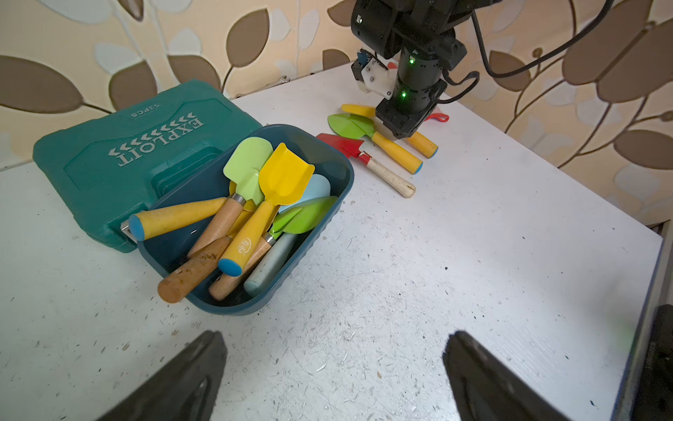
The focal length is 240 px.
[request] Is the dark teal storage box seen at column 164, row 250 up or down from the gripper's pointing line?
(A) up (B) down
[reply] B
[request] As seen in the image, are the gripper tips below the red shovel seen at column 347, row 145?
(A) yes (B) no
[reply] A
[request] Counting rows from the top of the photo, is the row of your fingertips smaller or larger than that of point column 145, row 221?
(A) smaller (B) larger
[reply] B
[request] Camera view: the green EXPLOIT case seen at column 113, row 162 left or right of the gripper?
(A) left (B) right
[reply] A
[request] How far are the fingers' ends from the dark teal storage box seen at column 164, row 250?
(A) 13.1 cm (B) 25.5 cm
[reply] B
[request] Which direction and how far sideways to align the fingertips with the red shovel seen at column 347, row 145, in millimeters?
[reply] 20 mm right
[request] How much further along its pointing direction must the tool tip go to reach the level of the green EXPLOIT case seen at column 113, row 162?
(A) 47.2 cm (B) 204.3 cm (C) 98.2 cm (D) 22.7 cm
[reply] D
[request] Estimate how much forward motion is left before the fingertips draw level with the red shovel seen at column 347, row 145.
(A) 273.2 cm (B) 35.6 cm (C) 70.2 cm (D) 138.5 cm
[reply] B
